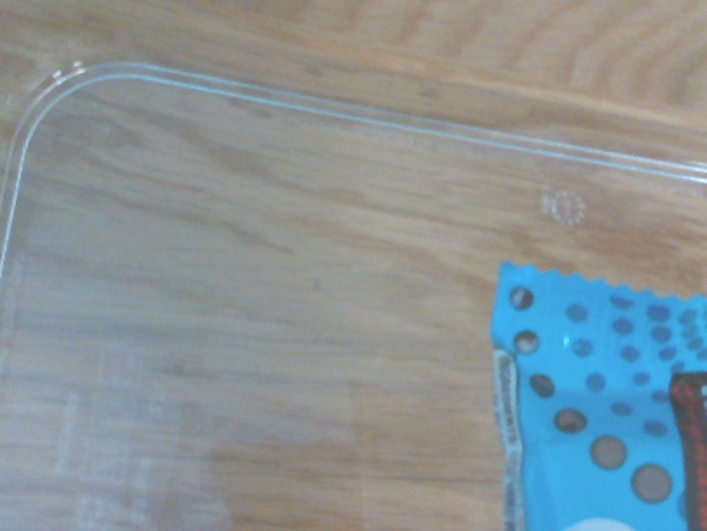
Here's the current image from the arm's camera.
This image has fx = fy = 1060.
<question>Along the viewing direction, how far away is pixel column 381, row 482?</question>
<answer>21.5 cm</answer>
<question>Answer this for the image: the container at column 241, row 474 closer to the camera than pixel column 672, row 21? Write 1 for yes and 0 for no.</question>
<answer>1</answer>
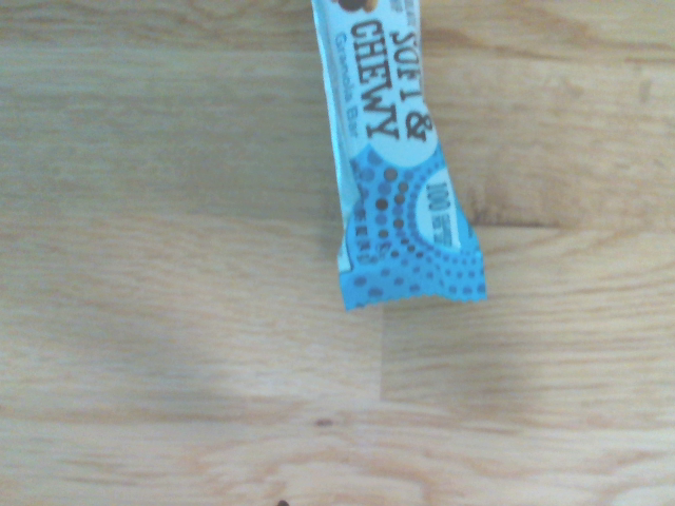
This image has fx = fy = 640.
<question>Along the viewing direction, how far away is the bar at column 394, row 180?</question>
<answer>17.9 cm</answer>
